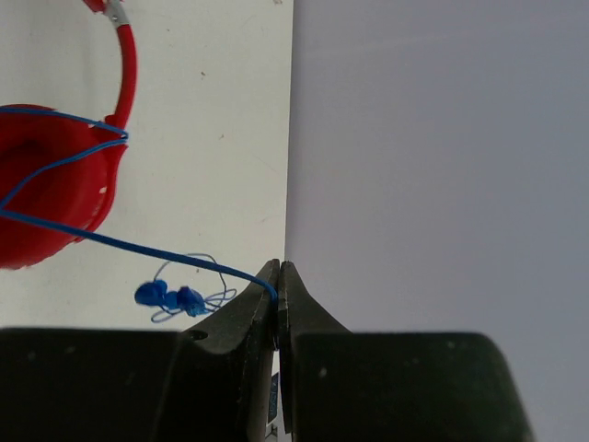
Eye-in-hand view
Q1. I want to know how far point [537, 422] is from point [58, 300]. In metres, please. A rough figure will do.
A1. About 0.65 m, straight-line.

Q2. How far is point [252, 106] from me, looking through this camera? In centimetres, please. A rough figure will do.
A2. 59 cm, roughly.

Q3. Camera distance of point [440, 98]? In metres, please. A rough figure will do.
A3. 0.53 m, roughly.

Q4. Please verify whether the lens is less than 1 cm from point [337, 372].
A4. No.

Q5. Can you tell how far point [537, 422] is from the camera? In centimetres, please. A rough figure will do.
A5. The depth is 51 cm.

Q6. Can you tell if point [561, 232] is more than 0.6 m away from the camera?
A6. No.

